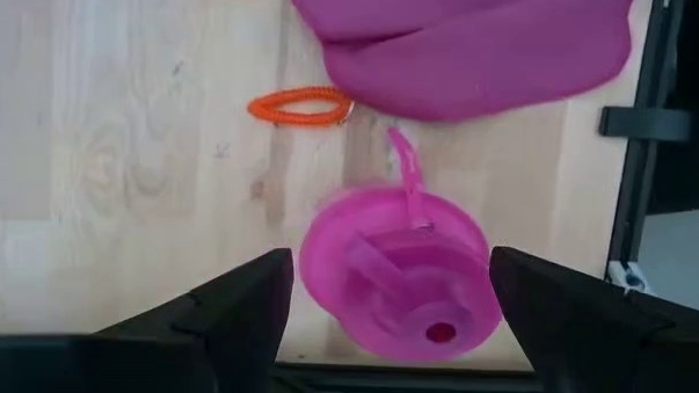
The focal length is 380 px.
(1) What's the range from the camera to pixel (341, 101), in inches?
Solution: 8.2 inches
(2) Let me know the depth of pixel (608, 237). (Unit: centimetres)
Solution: 22.4 centimetres
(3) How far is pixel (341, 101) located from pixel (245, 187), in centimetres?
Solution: 7.1 centimetres
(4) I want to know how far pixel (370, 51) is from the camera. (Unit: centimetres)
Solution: 20.1 centimetres
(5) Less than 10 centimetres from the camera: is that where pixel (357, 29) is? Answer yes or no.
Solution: no
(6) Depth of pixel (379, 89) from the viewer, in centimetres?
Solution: 20.5 centimetres
